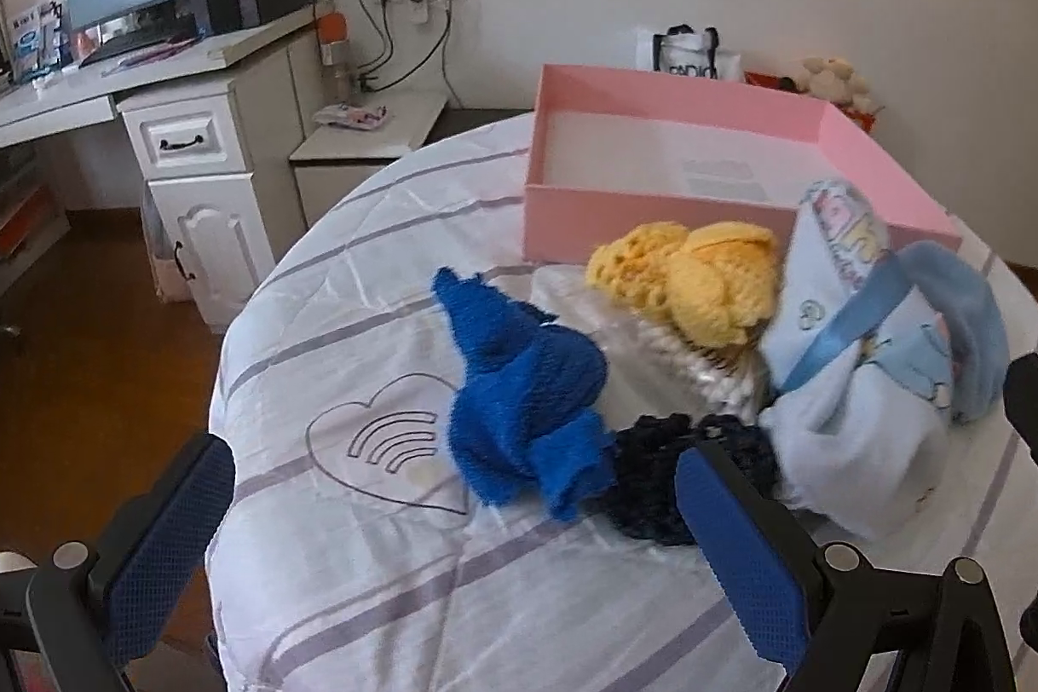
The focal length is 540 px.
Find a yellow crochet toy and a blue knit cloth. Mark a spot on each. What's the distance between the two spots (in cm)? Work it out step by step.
Yellow crochet toy: at (708, 281), depth ≈ 21.7 cm
Blue knit cloth: at (524, 427), depth ≈ 18.8 cm
Difference across the image ≈ 10.1 cm
Depth difference = 21.7 − 18.8 = 2.9 cm
Distance = √(difference across the image² + depth difference²) = √(10.1² + 2.9²) = 10.5 cm
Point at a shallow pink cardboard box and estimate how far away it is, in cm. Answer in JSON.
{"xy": [628, 147], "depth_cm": 46.1}
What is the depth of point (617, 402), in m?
0.232
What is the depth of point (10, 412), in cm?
140.3
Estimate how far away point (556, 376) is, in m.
0.195
